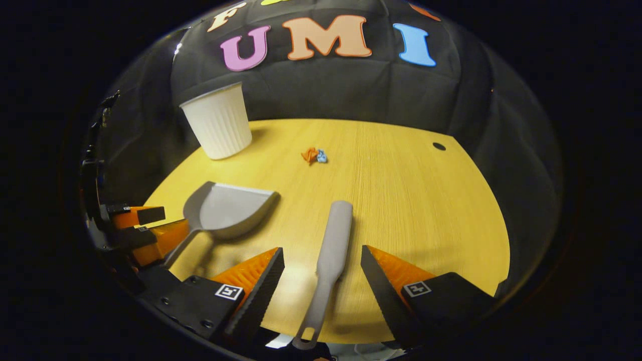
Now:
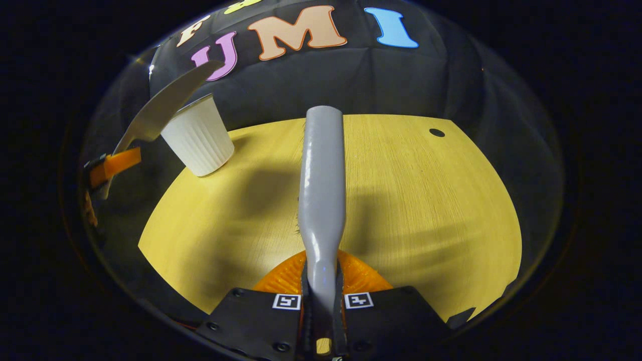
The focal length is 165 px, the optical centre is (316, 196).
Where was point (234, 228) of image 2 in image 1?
hidden
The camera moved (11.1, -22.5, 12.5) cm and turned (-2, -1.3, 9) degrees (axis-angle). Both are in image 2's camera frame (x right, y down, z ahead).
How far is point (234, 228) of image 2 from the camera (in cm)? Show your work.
Match in image 1: hidden, so can't triangulate
Depth ≈ 22.7 cm
